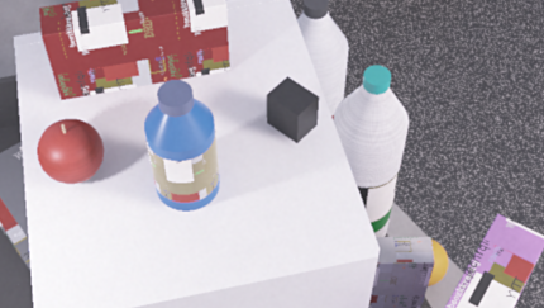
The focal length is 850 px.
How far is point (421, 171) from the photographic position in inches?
86.92

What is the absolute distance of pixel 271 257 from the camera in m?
0.763

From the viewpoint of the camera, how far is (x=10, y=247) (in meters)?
0.895

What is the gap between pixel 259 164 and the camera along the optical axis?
2.706ft

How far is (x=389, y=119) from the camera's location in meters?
0.976

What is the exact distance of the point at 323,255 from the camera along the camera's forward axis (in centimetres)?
76.4

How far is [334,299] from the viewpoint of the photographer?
81.3 cm

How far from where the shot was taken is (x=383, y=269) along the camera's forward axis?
976 millimetres
